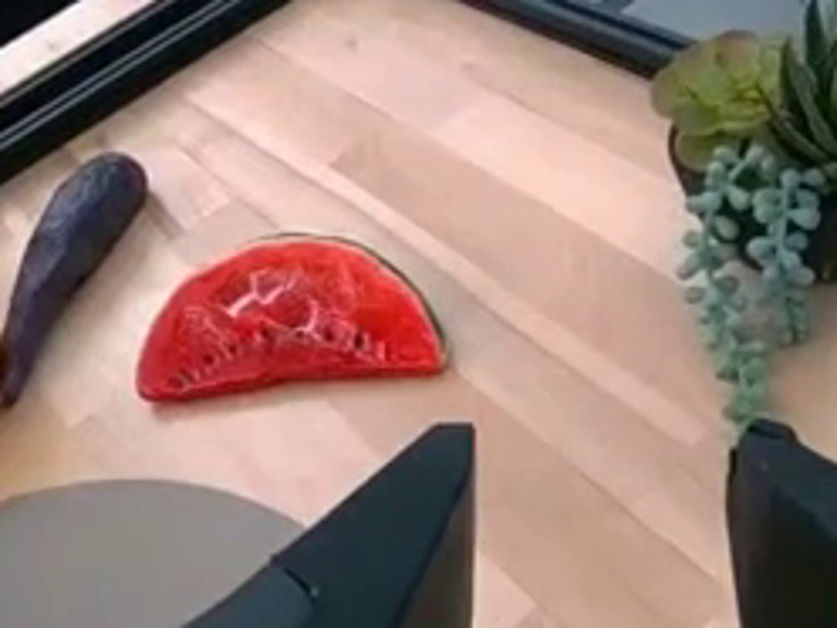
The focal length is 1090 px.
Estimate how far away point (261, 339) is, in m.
0.497
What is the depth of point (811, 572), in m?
0.085
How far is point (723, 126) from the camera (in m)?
0.442
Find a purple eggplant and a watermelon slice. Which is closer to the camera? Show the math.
Purple eggplant: pixel (69, 234), depth ≈ 59.9 cm
Watermelon slice: pixel (291, 322), depth ≈ 49.4 cm
Comparison: 49.4 < 59.9
Answer: watermelon slice
